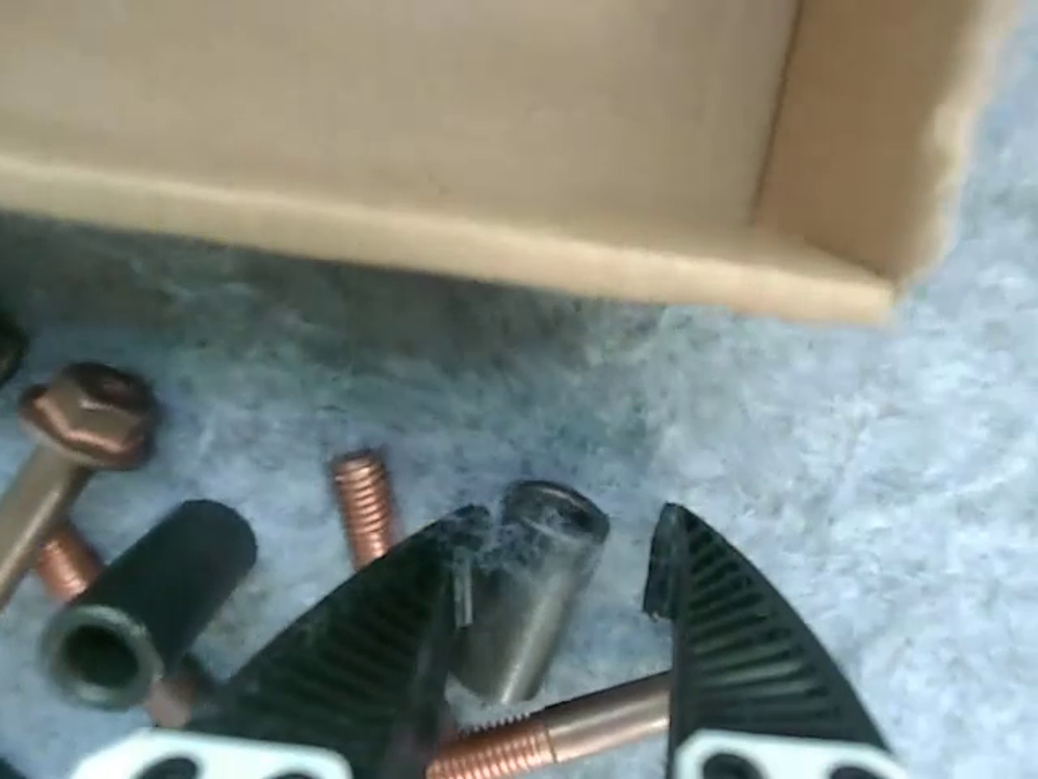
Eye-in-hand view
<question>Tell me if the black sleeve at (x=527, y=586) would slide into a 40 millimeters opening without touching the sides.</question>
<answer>yep</answer>
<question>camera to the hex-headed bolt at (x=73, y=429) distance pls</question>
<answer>approx. 11.2 centimeters</answer>
